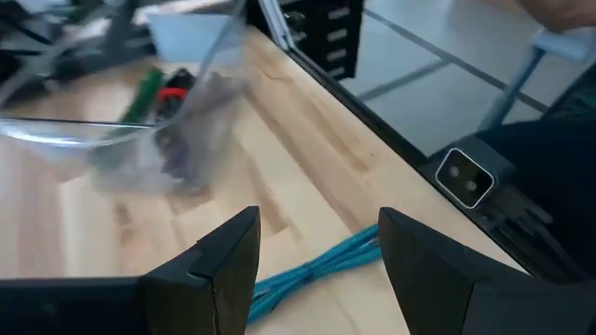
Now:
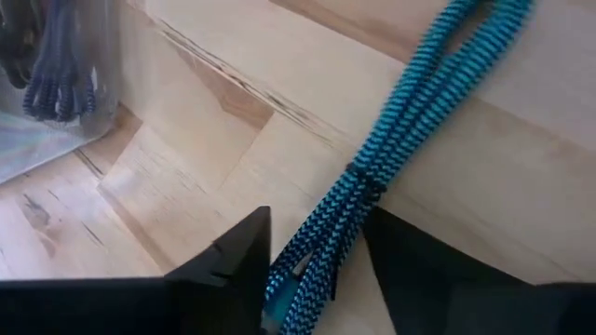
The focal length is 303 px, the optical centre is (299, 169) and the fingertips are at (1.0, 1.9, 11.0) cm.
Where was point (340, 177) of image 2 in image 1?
[298, 266]
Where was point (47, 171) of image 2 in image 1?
[142, 197]
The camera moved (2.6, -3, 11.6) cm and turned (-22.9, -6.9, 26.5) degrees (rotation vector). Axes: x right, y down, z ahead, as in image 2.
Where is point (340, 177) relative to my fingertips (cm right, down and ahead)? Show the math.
Same point in image 1: (298, 266)
Lens distortion: small
Corrected for the turn = (298, 266) rotated by (22.9, 6.9, -26.5) degrees = (348, 128)
Disparity in y = 128 − 177 = -49 px
Pixels from centre = 128 − 169 = -41 px
Depth = (focal length × move down − pixels from centre × move ahead) / disparity = (303 × (-3) − (-41) × 11.6) / (-49) = (-909 − (-475.6)) / (-49) = -433.4 / (-49) = 8.8 cm
Right of the camera = (x − centre x) × depth / focal length = (340 − 299) × 8.8 / 303 = 1.2 cm
Down from the camera = (y − centre y) × depth / focal length = (177 − 169) × 8.8 / 303 = 0.2 cm
Offset = (right, down, depth) − fingertips = (1.2, 0.2, 8.8) − (1.0, 1.9, 11.0) = (0.2, -1.7, -2.2) cm
Between the fingers? no
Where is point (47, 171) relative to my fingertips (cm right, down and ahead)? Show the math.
Same point in image 1: (142, 197)
Lens distortion: small
Corrected for the turn = (142, 197) rotated by (22.9, 6.9, -26.5) degrees = (185, 136)
Disparity in x = 185 − 47 = 138 px
Pixels from centre = 185 − 299 = -114 px
Depth = (focal length × move right − pixels from centre × move ahead) / disparity = (303 × 2.6 − (-114) × 11.6) / 138 = (787.8 − (-1322.4)) / 138 = 2110.2 / 138 = 15.3 cm
Right of the camera ≈ -12.9 cm
Down from the camera ≈ 0.1 cm
Offset = (right, down, depth) − fingertips = (-12.9, 0.1, 15.3) − (1.0, 1.9, 11.0) = (-13.9, -1.8, 4.3) cm
Between the fingers? no
